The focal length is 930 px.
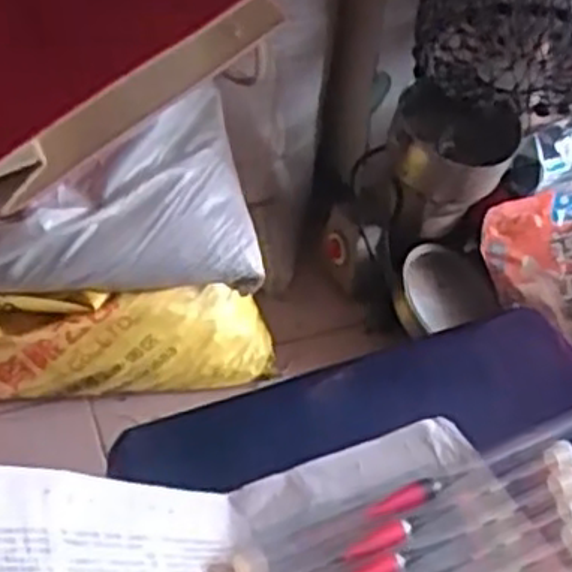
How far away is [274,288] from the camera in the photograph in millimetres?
1247

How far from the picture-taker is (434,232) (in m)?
1.161

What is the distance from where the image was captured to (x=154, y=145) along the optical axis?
97.3 cm

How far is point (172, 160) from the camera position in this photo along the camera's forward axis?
989 mm

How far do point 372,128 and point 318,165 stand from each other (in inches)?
3.75

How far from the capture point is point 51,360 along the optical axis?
985 millimetres

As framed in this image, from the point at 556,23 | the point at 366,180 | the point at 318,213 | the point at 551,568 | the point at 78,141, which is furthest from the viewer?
the point at 318,213

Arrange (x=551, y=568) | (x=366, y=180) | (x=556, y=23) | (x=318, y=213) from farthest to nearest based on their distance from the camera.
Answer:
1. (x=318, y=213)
2. (x=366, y=180)
3. (x=556, y=23)
4. (x=551, y=568)

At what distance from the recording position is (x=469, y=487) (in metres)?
0.510

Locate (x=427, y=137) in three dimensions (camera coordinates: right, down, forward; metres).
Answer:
(0.176, -0.185, 1.142)

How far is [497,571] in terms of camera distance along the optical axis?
472mm

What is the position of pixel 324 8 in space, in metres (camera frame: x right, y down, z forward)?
(0.047, -0.346, 1.140)

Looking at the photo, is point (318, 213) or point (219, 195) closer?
point (219, 195)

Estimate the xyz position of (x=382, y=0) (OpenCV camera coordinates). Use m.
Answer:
(0.118, -0.349, 1.114)

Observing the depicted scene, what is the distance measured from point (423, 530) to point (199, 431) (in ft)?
0.450

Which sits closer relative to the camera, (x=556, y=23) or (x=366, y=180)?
(x=556, y=23)

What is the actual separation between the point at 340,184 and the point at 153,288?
382mm

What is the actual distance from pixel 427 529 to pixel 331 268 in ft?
2.378

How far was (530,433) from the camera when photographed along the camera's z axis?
0.543m

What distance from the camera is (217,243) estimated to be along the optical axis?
3.274ft

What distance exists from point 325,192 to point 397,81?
192 millimetres

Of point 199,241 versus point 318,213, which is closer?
point 199,241

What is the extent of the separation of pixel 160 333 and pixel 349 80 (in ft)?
1.447
